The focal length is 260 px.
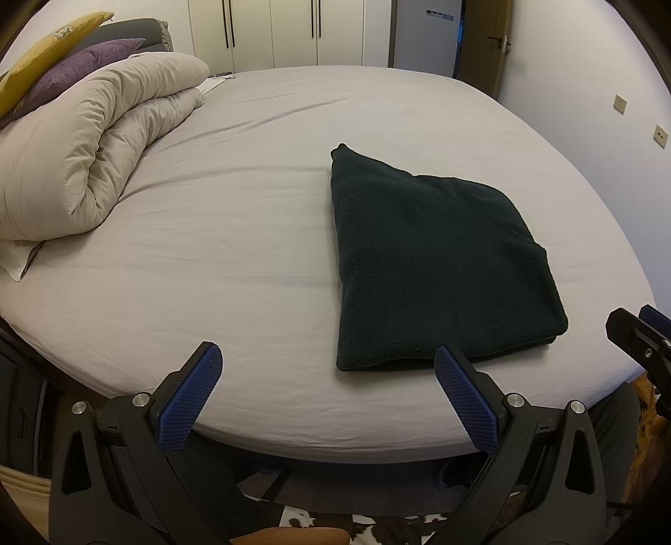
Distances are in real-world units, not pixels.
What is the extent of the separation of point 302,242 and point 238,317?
0.345ft

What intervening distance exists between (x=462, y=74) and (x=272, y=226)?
368.5 cm

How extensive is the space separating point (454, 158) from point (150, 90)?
0.744 m

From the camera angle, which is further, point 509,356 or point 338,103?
point 338,103

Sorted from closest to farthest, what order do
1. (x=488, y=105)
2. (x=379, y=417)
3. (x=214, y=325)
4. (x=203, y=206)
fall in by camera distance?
(x=379, y=417)
(x=214, y=325)
(x=203, y=206)
(x=488, y=105)

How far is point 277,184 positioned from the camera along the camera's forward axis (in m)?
0.349

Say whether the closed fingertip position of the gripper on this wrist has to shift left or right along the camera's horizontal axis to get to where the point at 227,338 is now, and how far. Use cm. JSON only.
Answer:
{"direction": "left", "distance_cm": 8.7}

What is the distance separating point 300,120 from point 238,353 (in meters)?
0.531

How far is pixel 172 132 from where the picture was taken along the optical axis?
0.573m

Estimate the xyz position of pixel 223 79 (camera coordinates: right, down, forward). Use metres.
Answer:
(-0.625, -1.159, 1.111)

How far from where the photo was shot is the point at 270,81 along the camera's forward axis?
2.986 feet

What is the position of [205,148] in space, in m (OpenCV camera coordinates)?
(-0.269, -0.277, 0.466)

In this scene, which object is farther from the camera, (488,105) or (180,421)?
(488,105)

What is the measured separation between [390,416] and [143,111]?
748 mm

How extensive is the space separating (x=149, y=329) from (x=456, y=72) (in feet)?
12.716

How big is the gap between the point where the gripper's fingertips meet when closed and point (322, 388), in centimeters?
6.9

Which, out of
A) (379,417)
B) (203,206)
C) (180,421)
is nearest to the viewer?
(180,421)

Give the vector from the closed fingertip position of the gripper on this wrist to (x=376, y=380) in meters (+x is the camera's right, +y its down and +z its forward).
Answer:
(0.035, 0.043, 0.051)

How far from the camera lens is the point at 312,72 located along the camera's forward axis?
1.016 meters

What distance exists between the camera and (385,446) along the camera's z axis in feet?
0.508

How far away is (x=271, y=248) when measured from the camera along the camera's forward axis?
0.893ft

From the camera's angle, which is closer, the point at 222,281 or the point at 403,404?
the point at 403,404

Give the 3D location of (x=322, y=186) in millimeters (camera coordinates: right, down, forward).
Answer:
(-10, -122, 340)

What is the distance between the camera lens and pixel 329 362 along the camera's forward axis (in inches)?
7.61

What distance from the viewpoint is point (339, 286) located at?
23.9cm

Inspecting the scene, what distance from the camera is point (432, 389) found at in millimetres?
174

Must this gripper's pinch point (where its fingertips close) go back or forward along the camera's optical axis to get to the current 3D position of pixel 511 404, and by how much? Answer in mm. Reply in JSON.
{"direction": "back", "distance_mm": 70}
